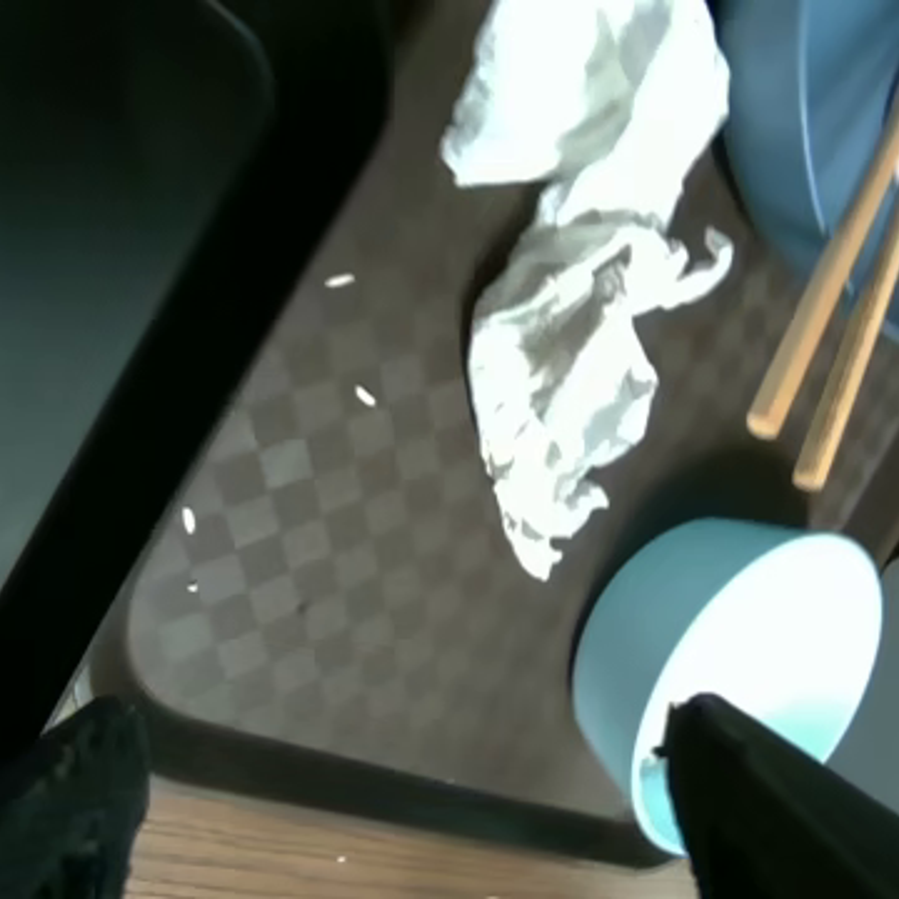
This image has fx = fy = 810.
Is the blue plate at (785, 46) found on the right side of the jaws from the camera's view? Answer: yes
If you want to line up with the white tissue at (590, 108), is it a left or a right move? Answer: Right, as far as I can tell.
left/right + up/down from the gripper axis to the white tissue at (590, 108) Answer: It's 4.7 centimeters to the right and 6.0 centimeters up.
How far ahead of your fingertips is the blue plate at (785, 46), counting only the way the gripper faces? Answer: 15.4 centimeters along the approach axis.
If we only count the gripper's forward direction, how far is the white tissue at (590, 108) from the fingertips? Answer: It's 14.7 centimeters.
